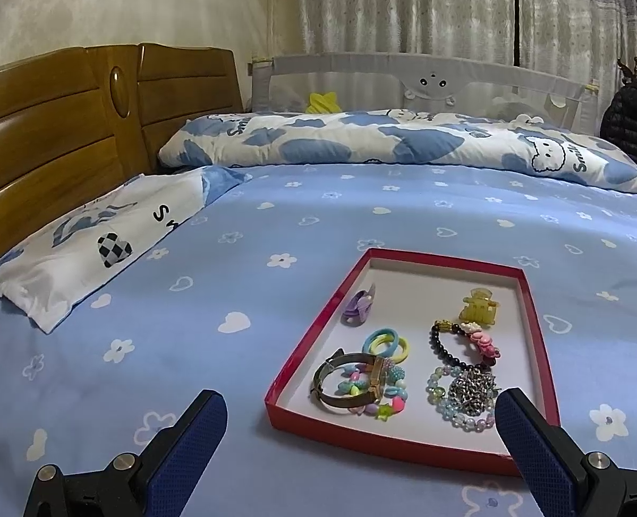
Operator: What distance is the folded quilt at (382, 142) from the camera at? Tell me briefly.
Robot: 99.1 centimetres.
Operator: Guess how far the purple clip at (358, 304) is from the lens. Tell me briefly.
Robot: 32.7 centimetres or so.
Operator: Of the pillow at (90, 248) and the red shallow tray at (297, 354), which sits deeper in the scene? Answer in a sentence.
Robot: The pillow is farther.
Operator: Quick one: depth of the watch at (350, 381)? Tell me briefly.
Robot: About 25.6 centimetres from the camera.
Operator: What's the z-distance of pixel (431, 432) from the camera? Answer in a sentence.
Robot: It's 20.3 centimetres away.
Operator: What's the camera depth reading for pixel (624, 379)? Tell me briefly.
Robot: Estimated at 20.2 centimetres.
